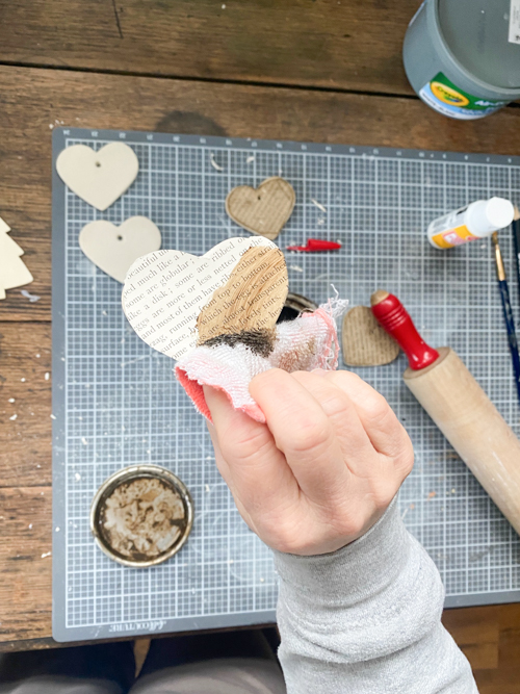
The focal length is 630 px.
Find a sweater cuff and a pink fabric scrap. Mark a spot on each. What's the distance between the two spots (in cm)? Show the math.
Sweater cuff: at (351, 565), depth ≈ 30.5 cm
Pink fabric scrap: at (245, 363), depth ≈ 29.8 cm
Gap in the image plane ≈ 11.0 cm
Depth gap = 30.5 - 29.8 = 0.7 cm
Total distance = √(gap in the image plane² + depth gap²) = √(11.0² + 0.7²) = 11.0 cm
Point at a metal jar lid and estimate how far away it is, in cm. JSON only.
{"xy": [124, 488], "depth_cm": 47.8}
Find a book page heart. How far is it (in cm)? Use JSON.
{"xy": [206, 294], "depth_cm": 33.0}
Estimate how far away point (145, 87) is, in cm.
47.7
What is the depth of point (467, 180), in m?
0.524
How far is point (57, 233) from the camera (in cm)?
47.0
